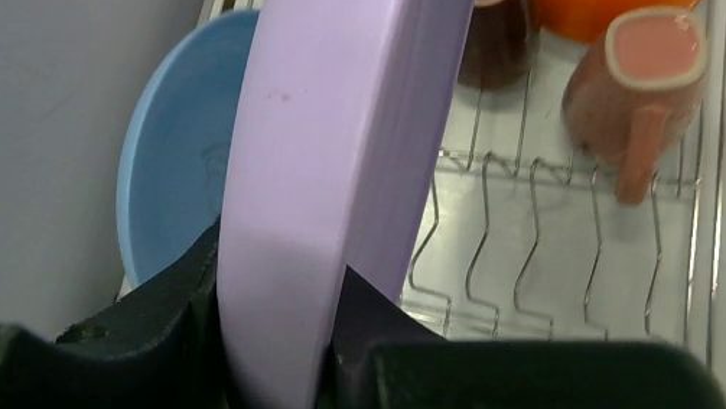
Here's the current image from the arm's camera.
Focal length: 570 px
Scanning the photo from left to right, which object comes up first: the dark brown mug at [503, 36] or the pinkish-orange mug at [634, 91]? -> The dark brown mug.
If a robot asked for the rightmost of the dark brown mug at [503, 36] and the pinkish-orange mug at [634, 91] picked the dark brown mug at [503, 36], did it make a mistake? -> Yes.
